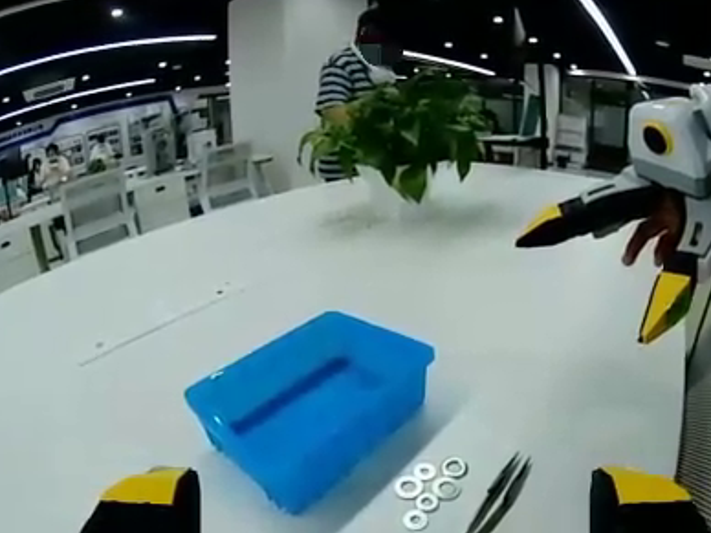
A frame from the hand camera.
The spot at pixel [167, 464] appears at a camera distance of 25.7 cm.
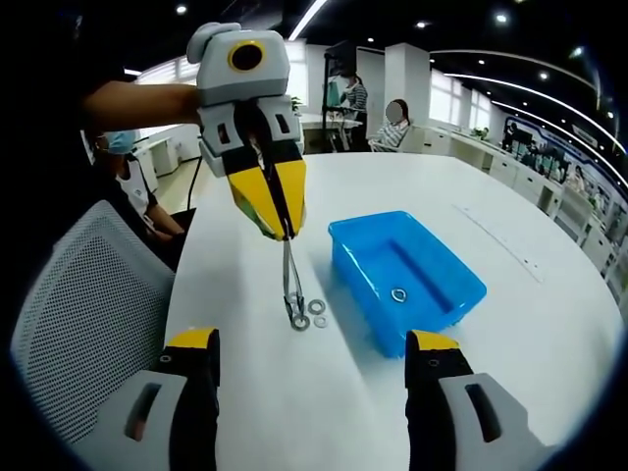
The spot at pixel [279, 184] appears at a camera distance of 12.1 cm.
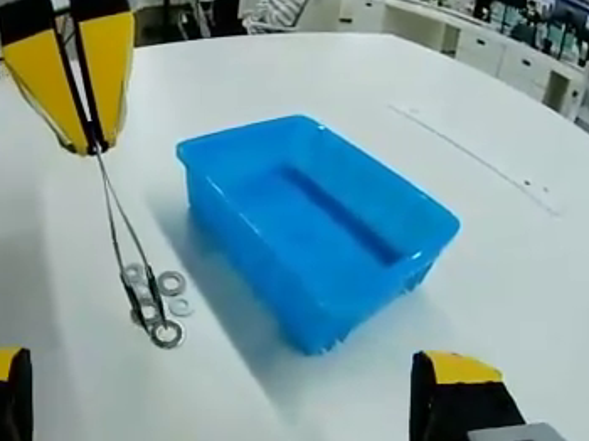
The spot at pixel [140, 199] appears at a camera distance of 26.7 cm.
